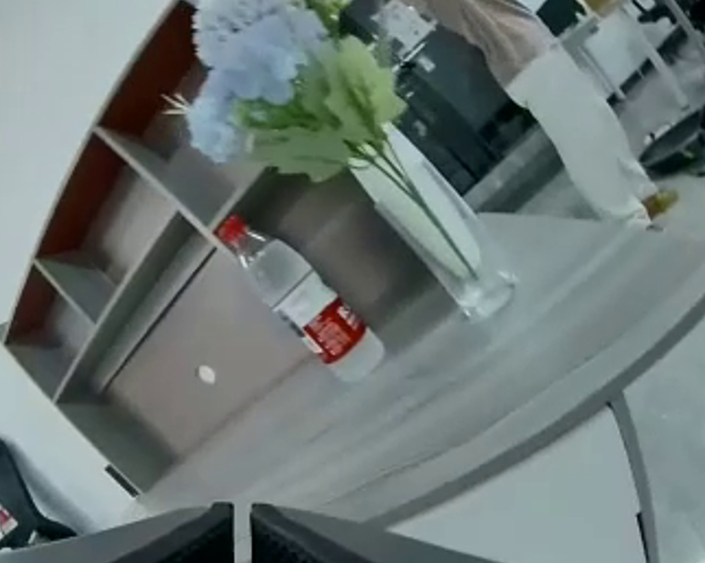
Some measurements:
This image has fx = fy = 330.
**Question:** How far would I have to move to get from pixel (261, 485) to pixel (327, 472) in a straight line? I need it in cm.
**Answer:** roughly 10.1 centimeters

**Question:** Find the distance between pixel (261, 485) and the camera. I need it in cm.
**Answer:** It's about 29.0 centimeters away.

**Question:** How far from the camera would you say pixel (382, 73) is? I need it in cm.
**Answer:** Depth: 18.0 centimeters.

